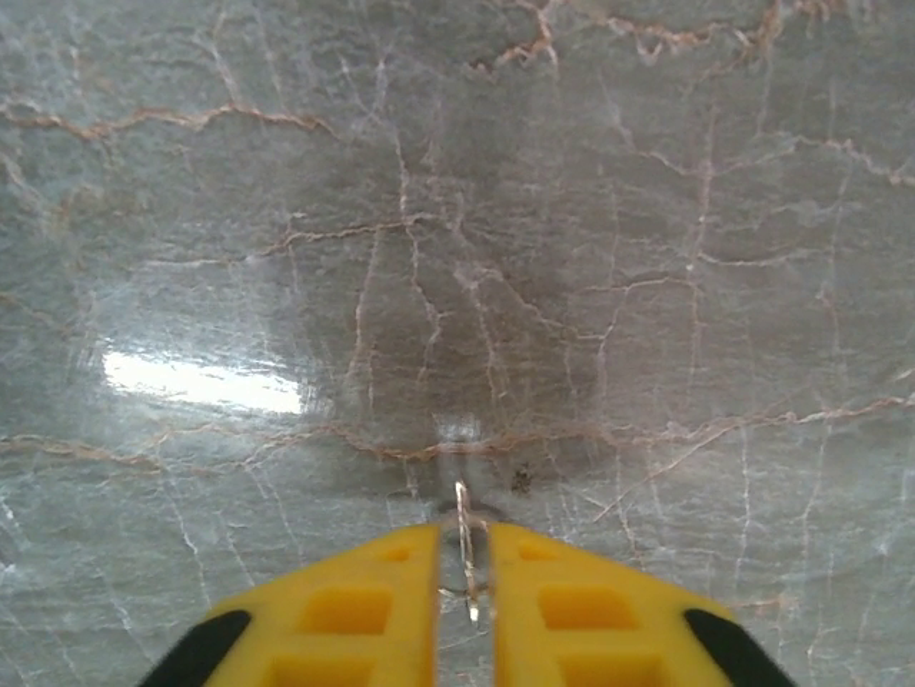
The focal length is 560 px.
Q1. Compute the distance along the gripper's forward axis from the finger tips to the key at pixel (462, 533). [millimetres]
A1. 12 mm

